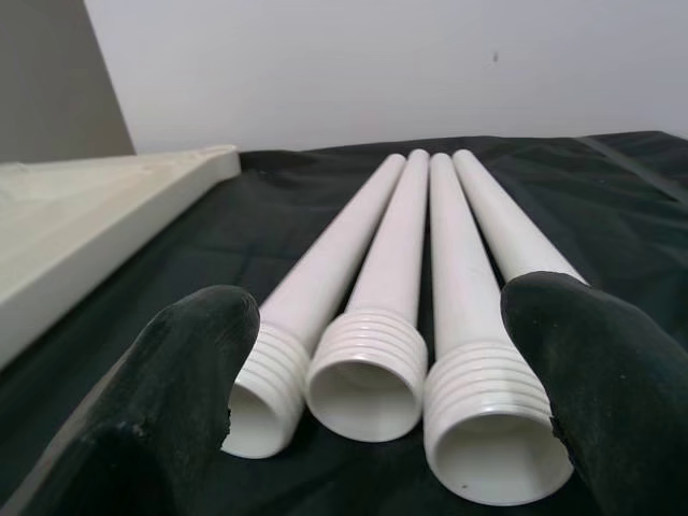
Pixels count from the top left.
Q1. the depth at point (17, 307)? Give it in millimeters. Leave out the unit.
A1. 260

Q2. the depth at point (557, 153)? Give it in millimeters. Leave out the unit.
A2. 501

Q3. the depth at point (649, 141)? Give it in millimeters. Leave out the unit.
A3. 512

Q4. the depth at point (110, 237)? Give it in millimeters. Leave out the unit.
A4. 346

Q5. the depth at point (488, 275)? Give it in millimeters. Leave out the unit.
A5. 223

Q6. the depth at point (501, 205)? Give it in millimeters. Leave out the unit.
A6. 298

